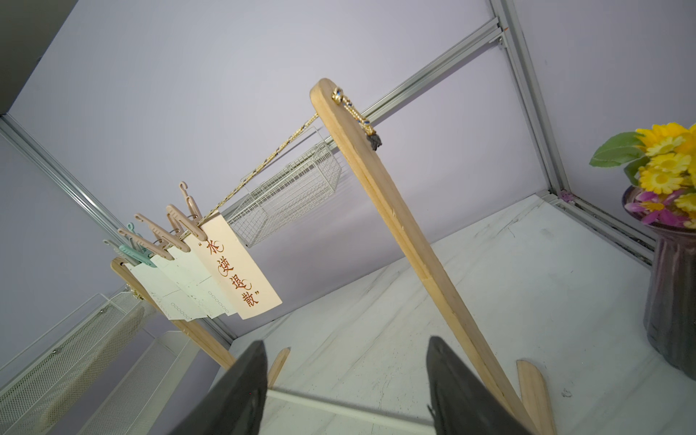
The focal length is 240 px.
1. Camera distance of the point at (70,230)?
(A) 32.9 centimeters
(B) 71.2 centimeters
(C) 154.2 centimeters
B
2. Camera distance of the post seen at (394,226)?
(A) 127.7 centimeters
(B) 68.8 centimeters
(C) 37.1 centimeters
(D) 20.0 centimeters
D
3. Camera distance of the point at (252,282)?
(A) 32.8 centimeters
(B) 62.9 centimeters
A
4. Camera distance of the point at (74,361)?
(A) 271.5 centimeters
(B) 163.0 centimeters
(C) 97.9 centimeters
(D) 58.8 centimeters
D
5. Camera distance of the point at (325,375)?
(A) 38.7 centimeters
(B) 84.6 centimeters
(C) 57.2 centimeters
C
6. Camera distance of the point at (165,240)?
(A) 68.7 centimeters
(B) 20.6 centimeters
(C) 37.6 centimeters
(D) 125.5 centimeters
C
